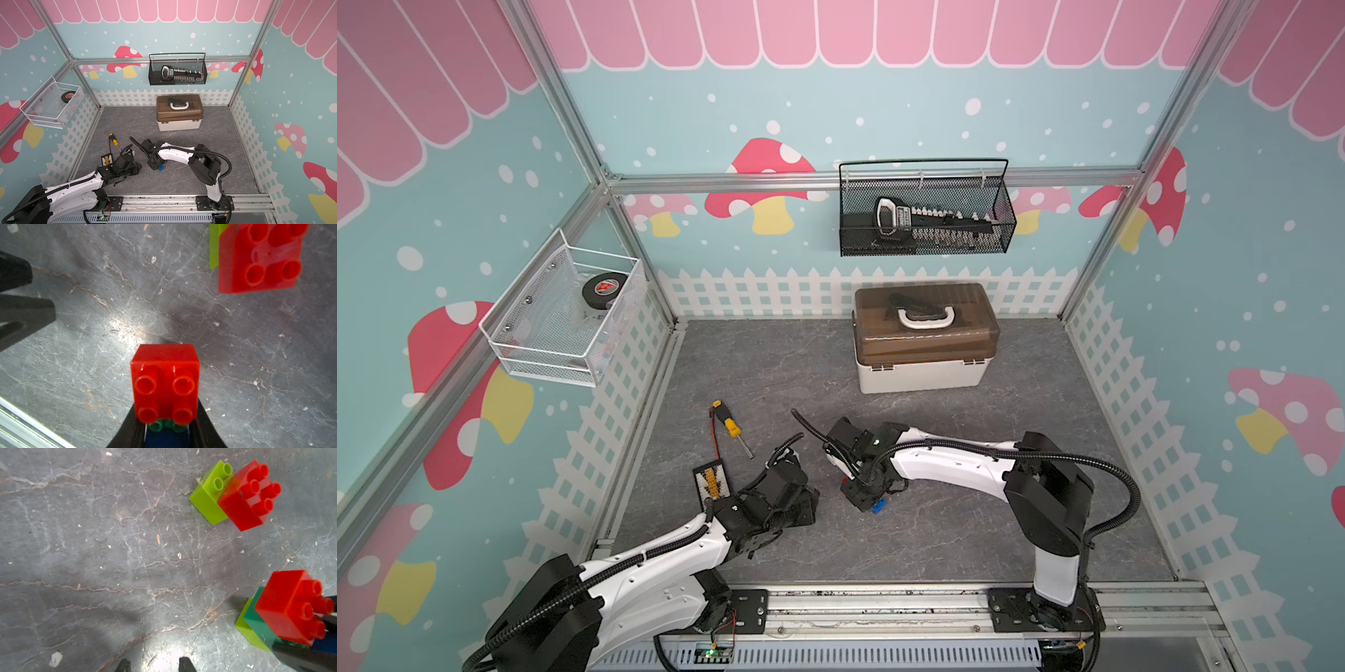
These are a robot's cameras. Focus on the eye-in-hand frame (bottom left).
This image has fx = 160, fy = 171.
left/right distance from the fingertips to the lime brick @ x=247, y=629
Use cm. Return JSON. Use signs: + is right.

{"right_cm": 7.9}

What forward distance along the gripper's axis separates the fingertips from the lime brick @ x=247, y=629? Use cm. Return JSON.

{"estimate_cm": 4.2}

